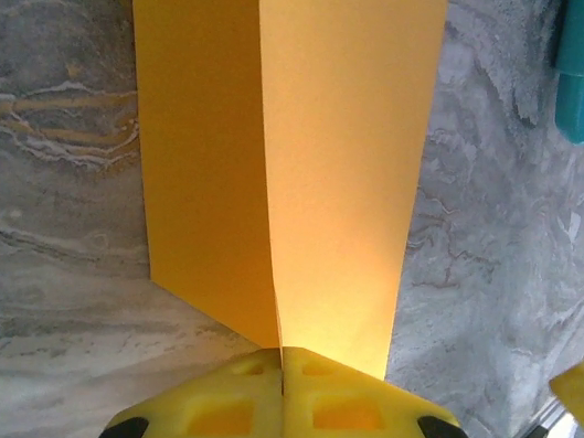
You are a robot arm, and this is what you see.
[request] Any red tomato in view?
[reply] no
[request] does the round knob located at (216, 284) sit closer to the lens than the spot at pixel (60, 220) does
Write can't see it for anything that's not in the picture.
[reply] can't see it
[request] What depth would a depth sensor at the camera report for the spot at pixel (163, 412)? No need to be exact.
[reply] approx. 0.06 metres
[request] How much distance separates the camera from the folded paper located at (290, 143)? No need to be exact. Write can't see it for anything that's not in the picture.
[reply] approx. 0.10 metres
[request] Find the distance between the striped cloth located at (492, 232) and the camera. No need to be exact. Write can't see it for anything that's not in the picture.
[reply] can't see it
